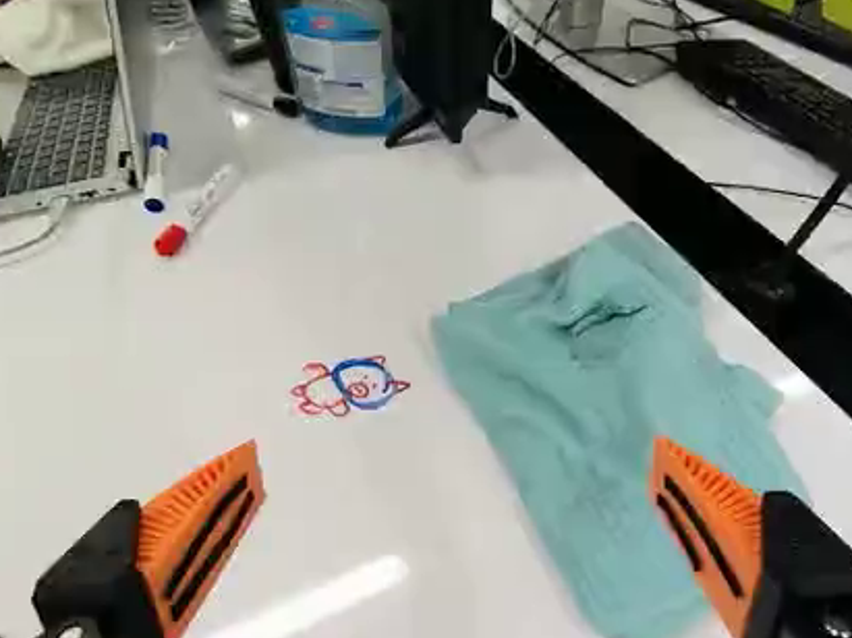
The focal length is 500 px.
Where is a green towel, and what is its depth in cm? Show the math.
Pixel: (604, 427)
Opposite edges: (519, 496), (746, 367)
Size in pixels = sqrt((746 - 519)^2 + (496 - 367)^2) = 261 px
Physical size: about 17.7 cm
Distance = focal length * physical size / size in pixels = 500 * 17.7 / 261 = 33.9 cm
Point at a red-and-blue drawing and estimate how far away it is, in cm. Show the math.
Pixel: (349, 388)
Opposite edges: (290, 392), (406, 381)
Size in pixels = sqrt((406 - 290)^2 + (392 - 381)^2) = 117 px
Physical size: about 8.1 cm
Distance = focal length * physical size / size in pixels = 500 * 8.1 / 117 = 34.6 cm
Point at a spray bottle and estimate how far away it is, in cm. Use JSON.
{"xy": [338, 56], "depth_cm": 47.8}
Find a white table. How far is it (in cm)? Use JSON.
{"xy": [46, 450], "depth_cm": 32.2}
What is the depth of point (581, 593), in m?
0.268
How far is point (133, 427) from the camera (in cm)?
33.2
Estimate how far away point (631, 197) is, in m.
0.544
